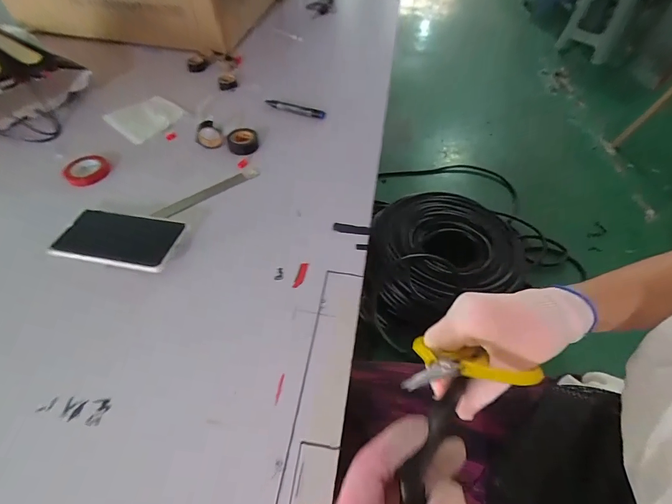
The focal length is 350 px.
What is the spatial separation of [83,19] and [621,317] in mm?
1194

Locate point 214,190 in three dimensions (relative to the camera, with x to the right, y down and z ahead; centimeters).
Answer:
(-17.7, -8.9, 51.1)

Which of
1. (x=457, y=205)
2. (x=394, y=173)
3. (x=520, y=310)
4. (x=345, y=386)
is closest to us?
(x=520, y=310)

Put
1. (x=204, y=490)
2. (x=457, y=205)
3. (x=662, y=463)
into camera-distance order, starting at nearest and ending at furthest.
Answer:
(x=662, y=463) → (x=204, y=490) → (x=457, y=205)

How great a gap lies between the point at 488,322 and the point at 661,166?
2.147m

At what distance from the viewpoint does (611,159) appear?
172.4 cm

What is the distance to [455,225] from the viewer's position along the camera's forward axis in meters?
1.158

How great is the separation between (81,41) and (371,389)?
1.090m

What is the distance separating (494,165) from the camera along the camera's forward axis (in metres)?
1.759

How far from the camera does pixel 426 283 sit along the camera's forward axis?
1010mm

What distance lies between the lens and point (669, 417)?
0.237m

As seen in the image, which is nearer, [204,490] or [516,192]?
[204,490]

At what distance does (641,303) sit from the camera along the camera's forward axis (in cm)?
31.4

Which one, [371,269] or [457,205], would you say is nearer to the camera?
[371,269]

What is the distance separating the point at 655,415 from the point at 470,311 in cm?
13.9

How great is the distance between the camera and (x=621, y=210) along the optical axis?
1708mm

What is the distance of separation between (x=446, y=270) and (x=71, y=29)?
3.856ft

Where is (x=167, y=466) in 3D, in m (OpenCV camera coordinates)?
(-0.231, 0.294, 0.480)

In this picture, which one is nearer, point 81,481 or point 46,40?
point 81,481

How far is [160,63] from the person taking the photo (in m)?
0.813

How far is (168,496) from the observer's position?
0.462m

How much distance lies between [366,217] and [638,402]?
3.984ft

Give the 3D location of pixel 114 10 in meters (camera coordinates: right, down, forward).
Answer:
(-0.513, -0.560, 0.814)
